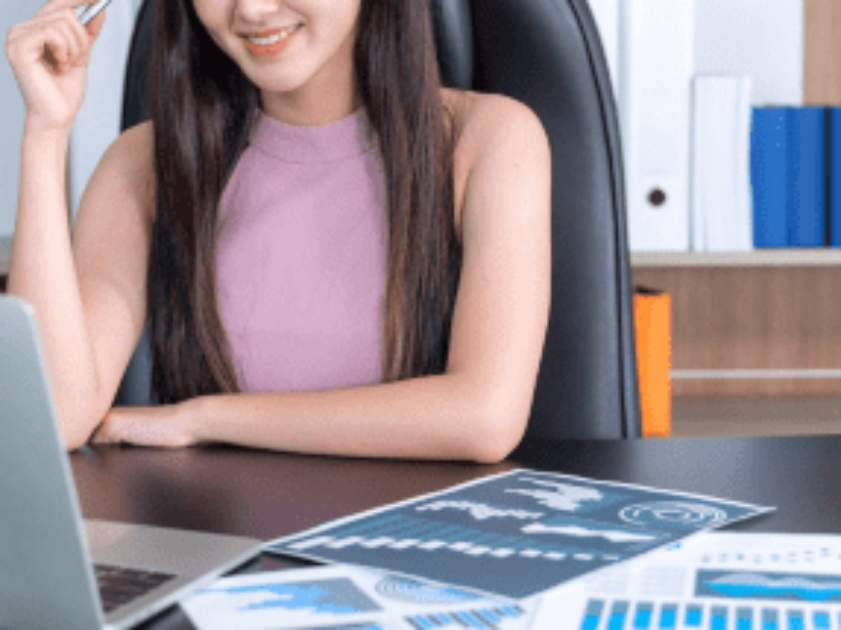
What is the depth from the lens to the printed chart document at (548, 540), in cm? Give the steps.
Edge pixels: (264, 549), (771, 511)
True size across the view ≈ 28.1 cm
Size in the image = √((771 − 264)² + (549 − 511)²) = 508 px
Focal length ≈ 1470 px
Depth = focal length × true size / size in the image = 1470 × 28.1 / 508 = 81.3 cm
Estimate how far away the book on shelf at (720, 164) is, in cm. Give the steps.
Edge pixels: (722, 75), (720, 252)
True size across the view ≈ 26.6 cm
Size in the image = √((722 − 720)² + (252 − 75)²) = 177 px
Depth = focal length × true size / size in the image = 1470 × 26.6 / 177 = 220.9 cm
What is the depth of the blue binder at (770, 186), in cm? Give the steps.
Edge pixels: (770, 106), (770, 248)
True size across the view ≈ 21.7 cm
Size in the image = 248 − 106 = 142 px
Depth = focal length × true size / size in the image = 1470 × 21.7 / 142 = 224.6 cm
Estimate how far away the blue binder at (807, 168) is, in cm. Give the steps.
Edge pixels: (807, 106), (806, 247)
True size across the view ≈ 21.6 cm
Size in the image = √((807 − 806)² + (247 − 106)²) = 141 px
Depth = focal length × true size / size in the image = 1470 × 21.6 / 141 = 225.2 cm
